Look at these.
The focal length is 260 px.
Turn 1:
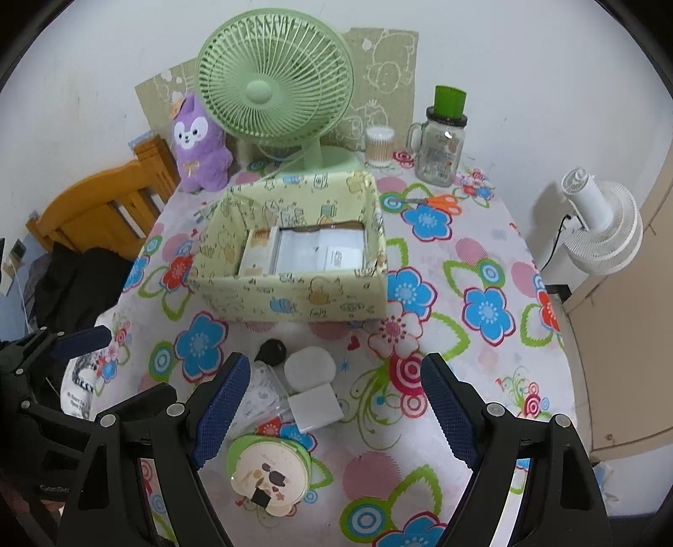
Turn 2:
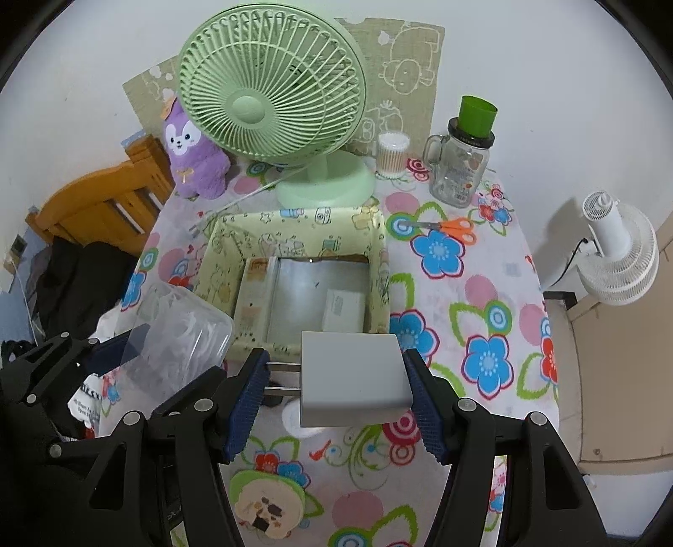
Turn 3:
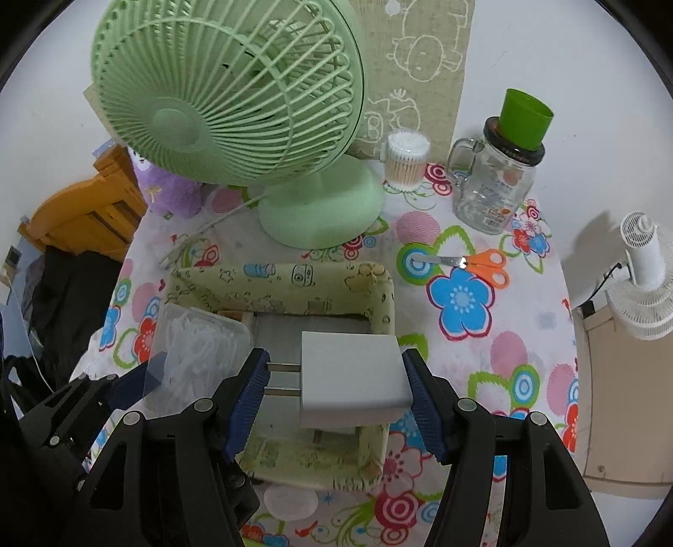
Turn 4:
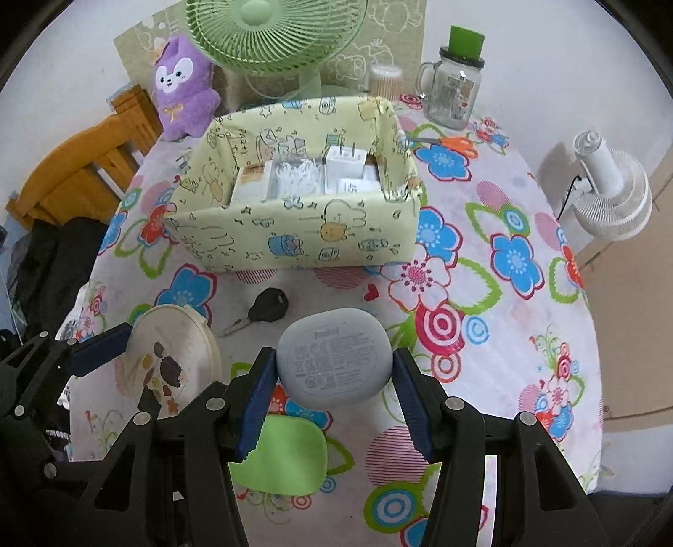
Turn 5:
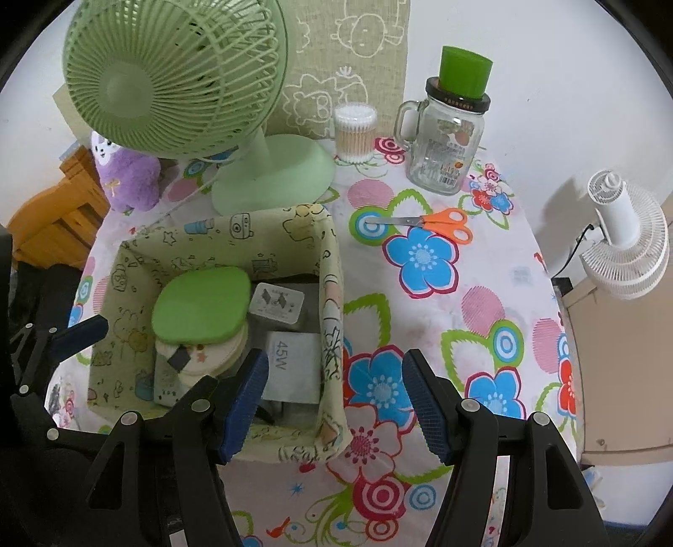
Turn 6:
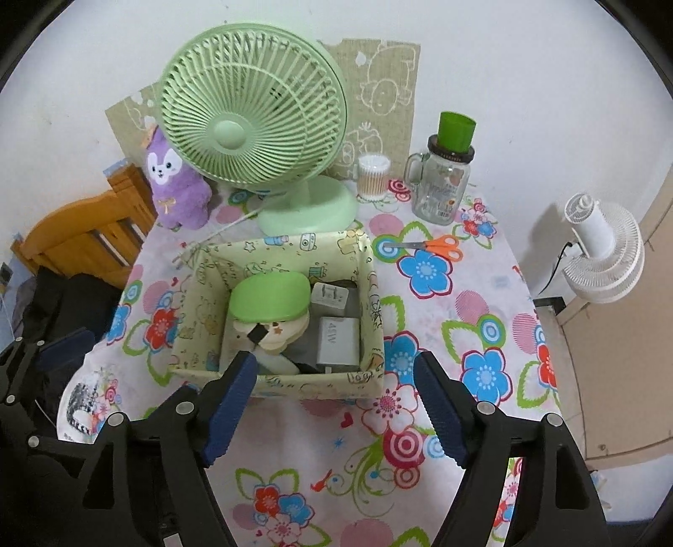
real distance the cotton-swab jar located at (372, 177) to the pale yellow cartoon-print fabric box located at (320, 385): 34 cm
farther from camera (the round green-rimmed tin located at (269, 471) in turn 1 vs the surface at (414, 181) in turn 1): The surface at (414, 181) in turn 1
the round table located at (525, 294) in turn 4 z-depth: 23 cm
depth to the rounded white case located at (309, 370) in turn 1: 25 cm
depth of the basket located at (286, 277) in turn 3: 20 cm
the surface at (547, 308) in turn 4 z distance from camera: 22 cm
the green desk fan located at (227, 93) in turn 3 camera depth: 9 cm
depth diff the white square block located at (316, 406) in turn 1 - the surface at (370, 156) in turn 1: -23 cm
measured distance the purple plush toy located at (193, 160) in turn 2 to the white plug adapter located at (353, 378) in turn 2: 45 cm
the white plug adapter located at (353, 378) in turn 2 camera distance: 10 cm
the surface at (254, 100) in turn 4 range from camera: 41 cm
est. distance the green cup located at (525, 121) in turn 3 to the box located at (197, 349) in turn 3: 31 cm
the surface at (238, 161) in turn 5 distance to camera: 31 cm
